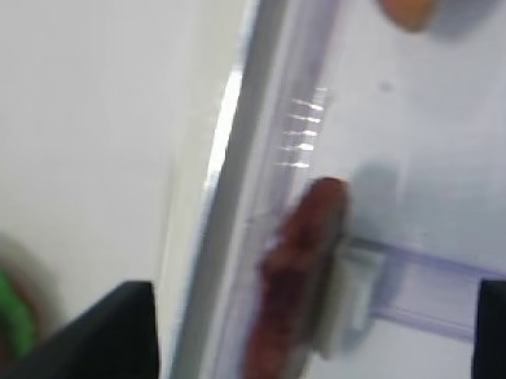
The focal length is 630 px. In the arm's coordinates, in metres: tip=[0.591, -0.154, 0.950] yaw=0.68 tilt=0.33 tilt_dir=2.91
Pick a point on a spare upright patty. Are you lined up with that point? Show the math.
Spare upright patty: pixel (294, 304)
Spot straight below the gripper: (388, 206)
Error right in the image ≈ -0.021 m
Error up in the image ≈ -0.019 m
Image right, in the arm's axes = (cos(yaw), sin(yaw)) = (cos(0.68), sin(0.68)) = (0.778, 0.629)
Image up, in the arm's axes = (-sin(yaw), cos(yaw)) = (-0.629, 0.778)
Move = error right × image right + error up × image up = -0.021 × (0.778, 0.629) + (-0.019) × (-0.629, 0.778) = (-0.004, -0.028) m
New position = tip + move = (0.591, -0.154) + (-0.004, -0.028) = (0.587, -0.182) m
Distance to move = √((-0.004)² + (-0.028)²) = 0.028 m
Lined up (within 0.02 m)? 0.028 ≥ 0.02, so no
